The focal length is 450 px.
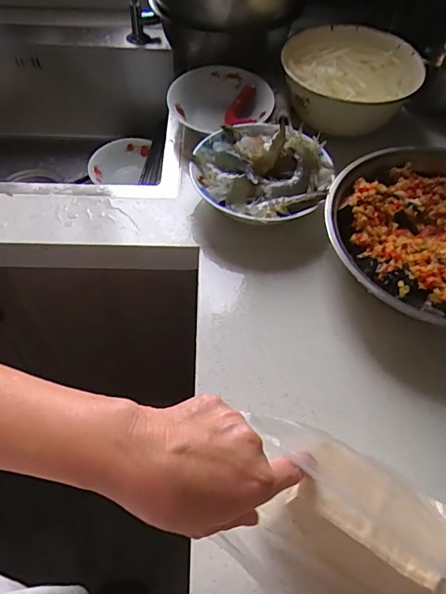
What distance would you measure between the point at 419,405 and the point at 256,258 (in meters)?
0.237

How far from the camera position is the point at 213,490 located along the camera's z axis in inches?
9.80

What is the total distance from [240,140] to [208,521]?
0.452 m

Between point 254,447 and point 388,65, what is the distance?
2.077 feet

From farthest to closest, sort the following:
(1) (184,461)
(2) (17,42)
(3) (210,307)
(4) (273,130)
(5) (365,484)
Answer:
(2) (17,42)
(4) (273,130)
(3) (210,307)
(5) (365,484)
(1) (184,461)

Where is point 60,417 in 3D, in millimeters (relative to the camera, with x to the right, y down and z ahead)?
(-88, 66, 247)

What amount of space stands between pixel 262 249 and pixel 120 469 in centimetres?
35.6

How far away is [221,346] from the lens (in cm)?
48.6

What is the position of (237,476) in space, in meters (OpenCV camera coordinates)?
(0.008, 0.100, 0.255)

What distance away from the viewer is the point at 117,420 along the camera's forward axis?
252mm

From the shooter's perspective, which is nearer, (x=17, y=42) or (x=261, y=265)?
(x=261, y=265)

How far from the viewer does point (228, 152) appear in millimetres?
564

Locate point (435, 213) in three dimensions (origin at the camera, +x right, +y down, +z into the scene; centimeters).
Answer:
(25.7, -10.1, 55.1)

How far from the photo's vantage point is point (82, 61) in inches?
32.89

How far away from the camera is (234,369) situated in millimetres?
469

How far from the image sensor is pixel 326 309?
0.505 metres

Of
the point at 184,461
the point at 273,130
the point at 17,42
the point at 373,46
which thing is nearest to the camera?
the point at 184,461

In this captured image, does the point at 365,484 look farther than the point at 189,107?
No

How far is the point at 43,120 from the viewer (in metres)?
0.972

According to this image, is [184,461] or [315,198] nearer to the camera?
[184,461]

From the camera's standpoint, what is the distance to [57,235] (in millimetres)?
555

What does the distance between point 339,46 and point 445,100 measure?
18.2 centimetres

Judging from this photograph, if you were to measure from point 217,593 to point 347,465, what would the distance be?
148 millimetres
